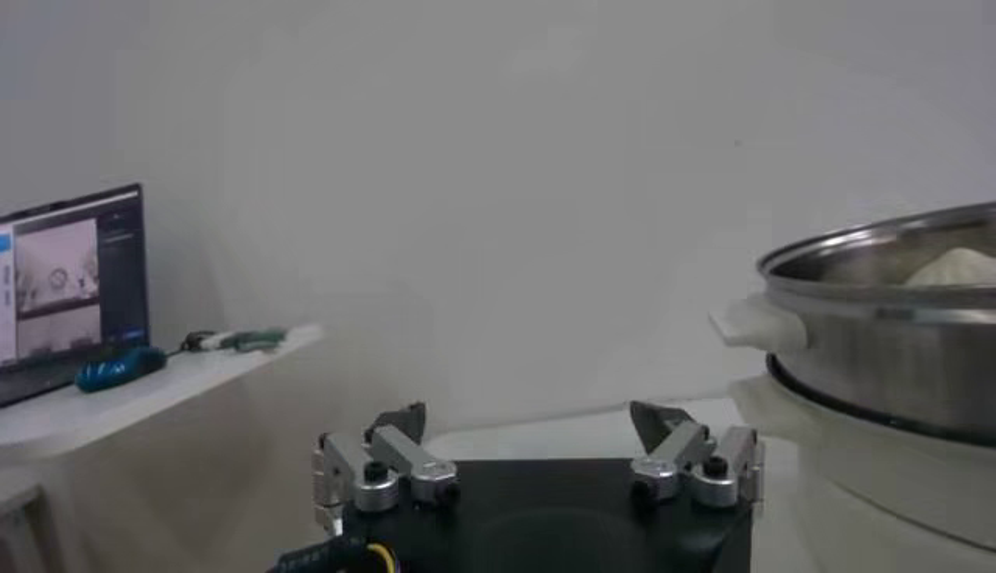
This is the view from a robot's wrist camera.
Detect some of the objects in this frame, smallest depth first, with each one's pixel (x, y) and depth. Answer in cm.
- metal steamer pot: [836, 319], 26.8 cm
- blue computer mouse: [134, 363], 49.6 cm
- laptop: [73, 282], 69.5 cm

